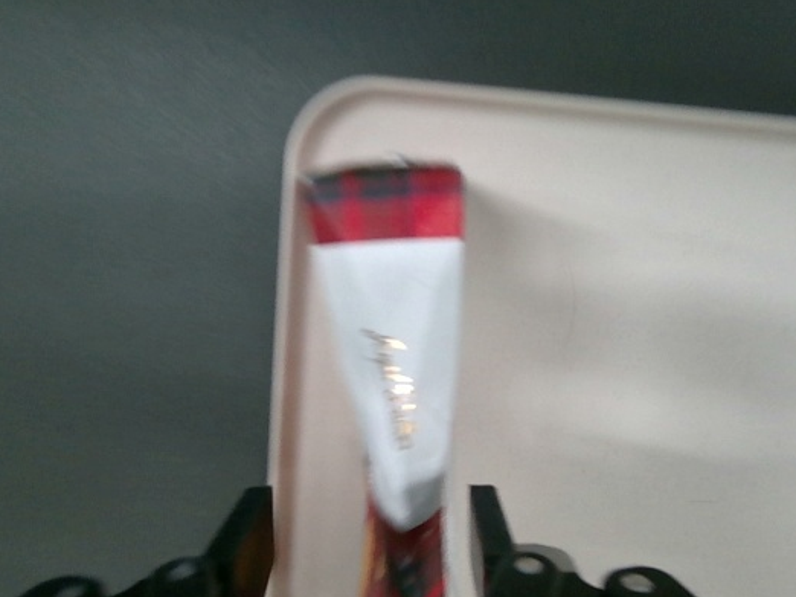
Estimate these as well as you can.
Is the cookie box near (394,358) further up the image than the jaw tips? Yes.
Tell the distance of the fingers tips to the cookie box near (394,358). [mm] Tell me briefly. Close to 48 millimetres.
